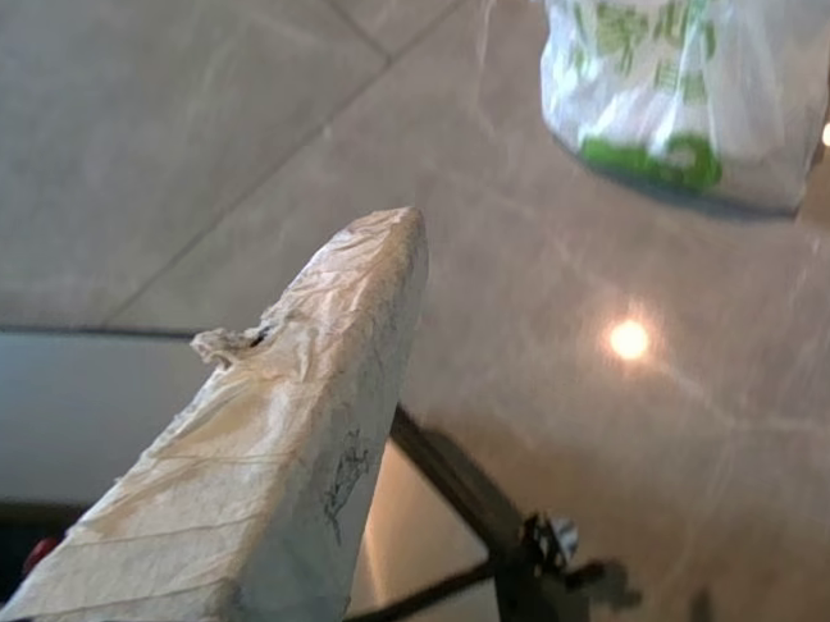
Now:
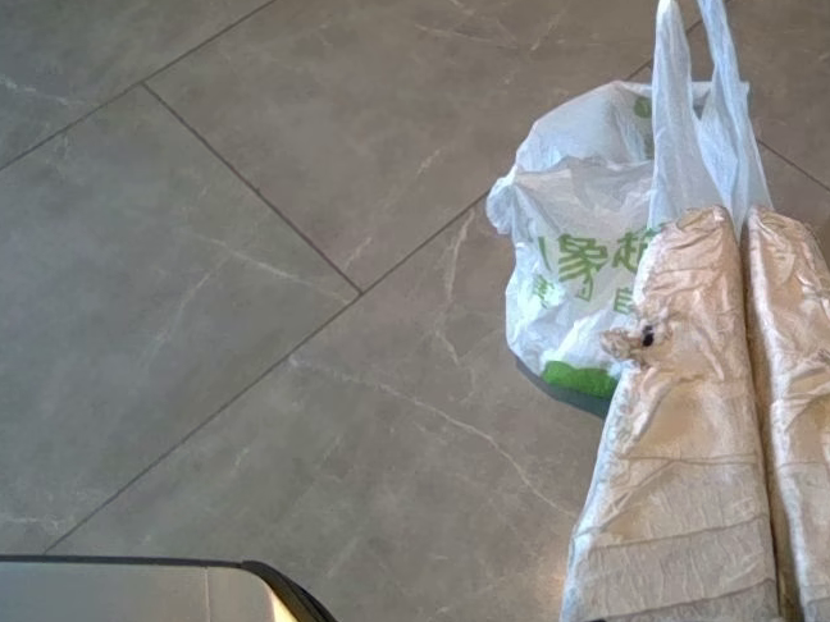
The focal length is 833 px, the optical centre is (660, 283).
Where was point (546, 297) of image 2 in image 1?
[582, 70]
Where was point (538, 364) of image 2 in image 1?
[575, 139]
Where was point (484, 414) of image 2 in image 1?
[522, 189]
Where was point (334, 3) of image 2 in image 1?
out of view
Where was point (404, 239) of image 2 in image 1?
[431, 2]
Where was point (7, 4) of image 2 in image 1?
out of view
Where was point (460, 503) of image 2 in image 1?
[501, 277]
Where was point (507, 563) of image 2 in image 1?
[549, 334]
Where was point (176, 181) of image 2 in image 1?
out of view
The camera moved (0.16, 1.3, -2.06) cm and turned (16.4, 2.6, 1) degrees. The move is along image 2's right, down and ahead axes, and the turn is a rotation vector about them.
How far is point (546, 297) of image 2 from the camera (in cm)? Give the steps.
Same point in image 1: (582, 70)
Lens distortion: small
Without the rotation = (582, 70) rotated by (-16.4, -2.6, -1) degrees = (545, 314)
Parallax in y = 314 − 297 = 17 px
Pixels from centre = 314 − 283 = 31 px
Depth = (focal length × move down − pixels from centre × move ahead) ÷ parallax = (833 × 1.3 − 31 × (-2.06)) ÷ 17 = (1082.9 − (-63.86)) ÷ 17 = 1146.76 ÷ 17 = 67.5 cm
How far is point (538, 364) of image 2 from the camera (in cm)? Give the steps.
Same point in image 1: (575, 139)
Lens distortion: small
Without the rotation = (575, 139) rotated by (-16.4, -2.6, -1) degrees = (537, 381)
Parallax in y = 381 − 364 = 17 px
Pixels from centre = 381 − 283 = 98 px
Depth = (focal length × move down − pixels from centre × move ahead) ÷ parallax = (833 × 1.3 − 98 × (-2.06)) ÷ 17 = (1082.9 − (-201.88)) ÷ 17 = 1284.78 ÷ 17 = 75.6 cm
